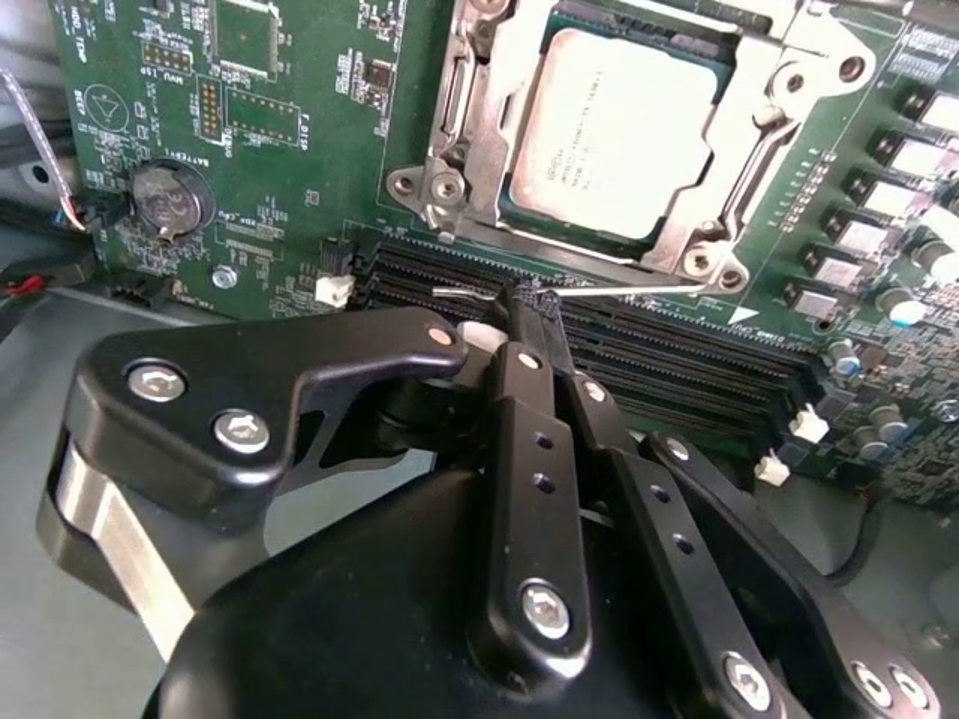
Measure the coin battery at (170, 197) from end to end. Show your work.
Physical size ≈ 2.2 cm
Edge pixels: (155, 160), (186, 235)
Size in pixels = √((186 − 155)² + (235 − 160)²) = 81 px
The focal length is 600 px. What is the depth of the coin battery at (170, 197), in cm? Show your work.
Distance from the camera = focal length × physical size / size in pixels = 600 × 2.2 / 81 = 16.3 cm
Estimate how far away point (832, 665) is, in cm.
7.8
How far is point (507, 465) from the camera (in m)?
0.084
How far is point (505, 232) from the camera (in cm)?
16.2
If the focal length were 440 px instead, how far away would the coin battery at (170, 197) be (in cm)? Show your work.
Distance from the camera = focal length × physical size / size in pixels = 440 × 2.2 / 81 = 12.0 cm
